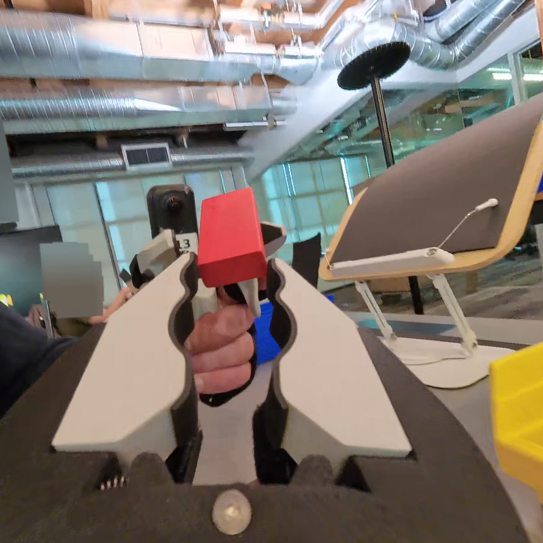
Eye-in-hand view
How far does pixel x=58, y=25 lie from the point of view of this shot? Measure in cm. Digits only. 235.7
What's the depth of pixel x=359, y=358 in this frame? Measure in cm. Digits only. 8.5
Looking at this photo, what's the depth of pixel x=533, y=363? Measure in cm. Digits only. 26.1
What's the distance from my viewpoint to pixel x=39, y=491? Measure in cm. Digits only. 4.8
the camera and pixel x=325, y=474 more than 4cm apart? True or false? True
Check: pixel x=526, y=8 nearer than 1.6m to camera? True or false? False
